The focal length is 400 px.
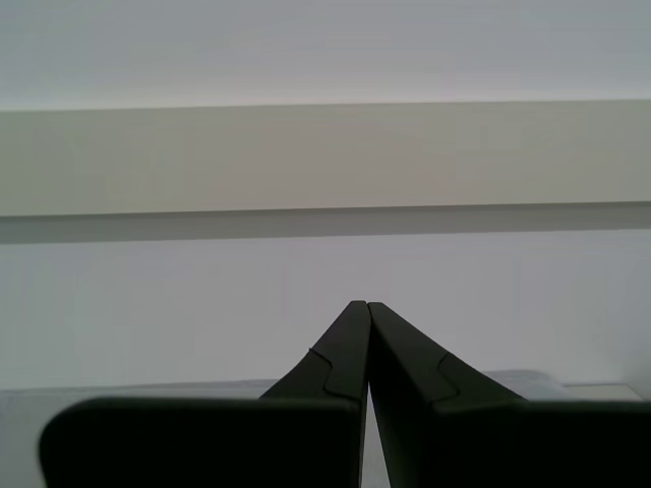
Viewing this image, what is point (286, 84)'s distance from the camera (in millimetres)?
416

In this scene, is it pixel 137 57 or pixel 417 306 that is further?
pixel 417 306

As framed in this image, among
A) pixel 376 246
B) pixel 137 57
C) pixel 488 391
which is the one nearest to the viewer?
pixel 488 391

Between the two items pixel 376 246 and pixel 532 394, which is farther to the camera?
pixel 532 394

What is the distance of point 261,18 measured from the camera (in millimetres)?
395

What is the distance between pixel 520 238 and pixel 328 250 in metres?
0.242

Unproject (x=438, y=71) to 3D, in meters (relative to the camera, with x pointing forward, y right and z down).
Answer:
(0.413, 0.112, -0.184)

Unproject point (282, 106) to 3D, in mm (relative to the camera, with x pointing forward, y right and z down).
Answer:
(400, -51, -142)

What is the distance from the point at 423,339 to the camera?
0.081 meters

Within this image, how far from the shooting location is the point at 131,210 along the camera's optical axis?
43.8cm

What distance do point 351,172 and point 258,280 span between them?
190mm

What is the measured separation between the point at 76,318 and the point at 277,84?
1.338ft

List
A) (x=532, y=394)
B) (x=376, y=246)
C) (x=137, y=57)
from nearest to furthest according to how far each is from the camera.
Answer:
(x=137, y=57), (x=376, y=246), (x=532, y=394)

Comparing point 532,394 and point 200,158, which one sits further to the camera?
point 532,394

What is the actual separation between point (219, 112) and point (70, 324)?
0.365 metres

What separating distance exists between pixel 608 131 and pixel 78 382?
746mm

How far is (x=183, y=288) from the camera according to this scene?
51.3 cm

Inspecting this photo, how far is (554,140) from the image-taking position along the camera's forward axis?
416 mm

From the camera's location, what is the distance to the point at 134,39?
1.315ft

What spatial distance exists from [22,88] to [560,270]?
66.4cm

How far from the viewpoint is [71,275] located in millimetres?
505

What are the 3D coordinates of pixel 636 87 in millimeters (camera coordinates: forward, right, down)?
(419, 326, -170)

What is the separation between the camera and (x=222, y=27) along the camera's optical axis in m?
0.398
